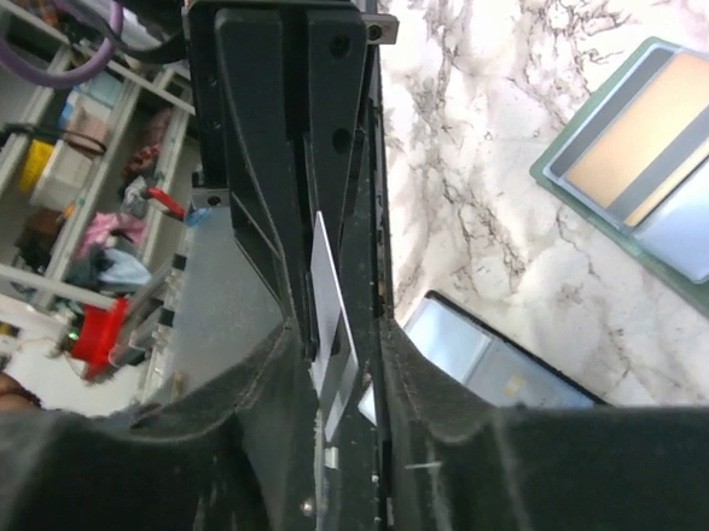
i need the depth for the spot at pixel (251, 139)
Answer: Approximately 0.168 m.
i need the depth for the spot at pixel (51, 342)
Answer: Approximately 1.006 m.
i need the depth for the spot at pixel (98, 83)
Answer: Approximately 2.464 m.
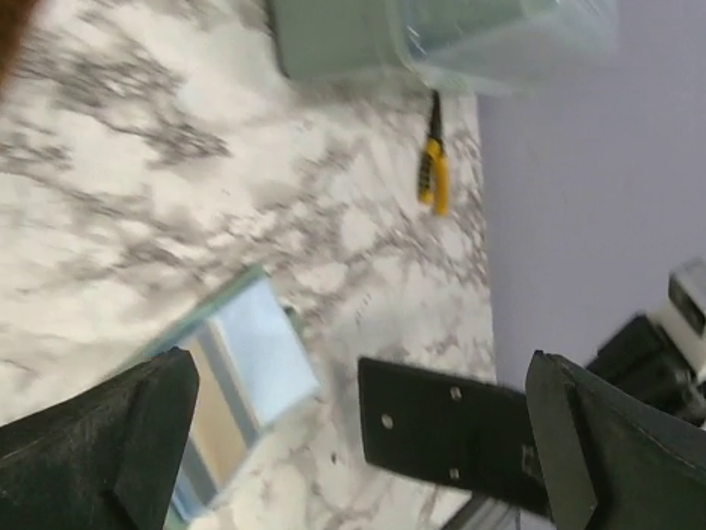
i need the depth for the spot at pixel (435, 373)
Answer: Approximately 0.442 m.
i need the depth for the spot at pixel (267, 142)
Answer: Approximately 0.448 m.
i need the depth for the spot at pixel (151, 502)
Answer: Approximately 0.126 m.
